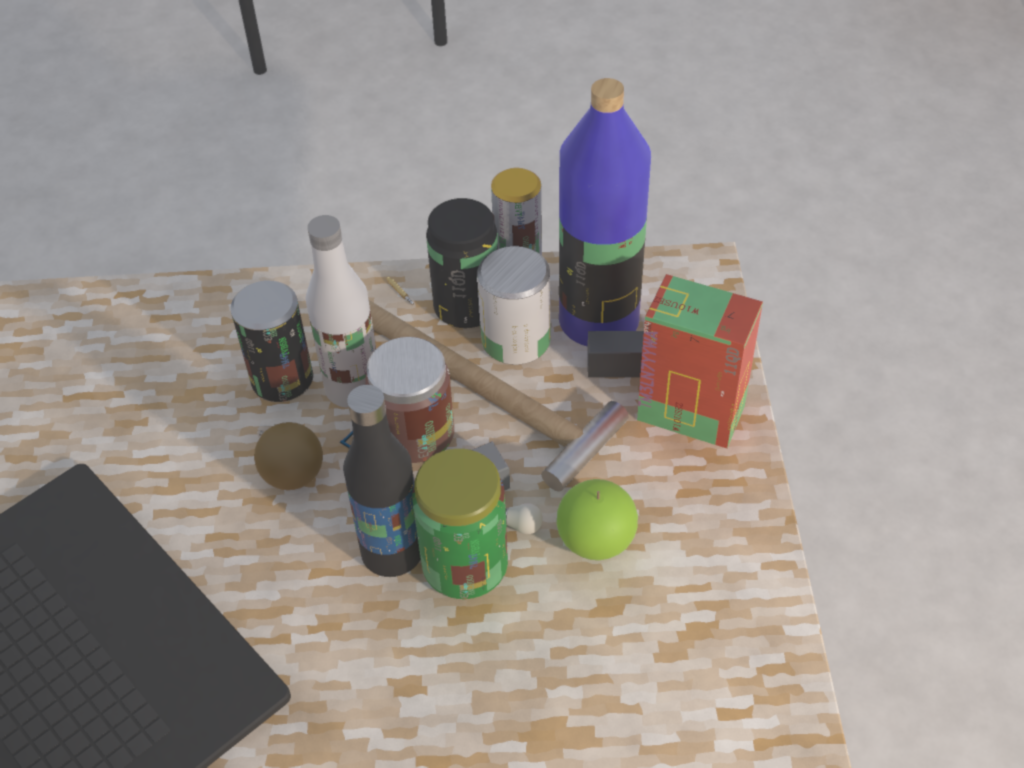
What's the grasp width for the box seen at (697, 359)?
around 11cm
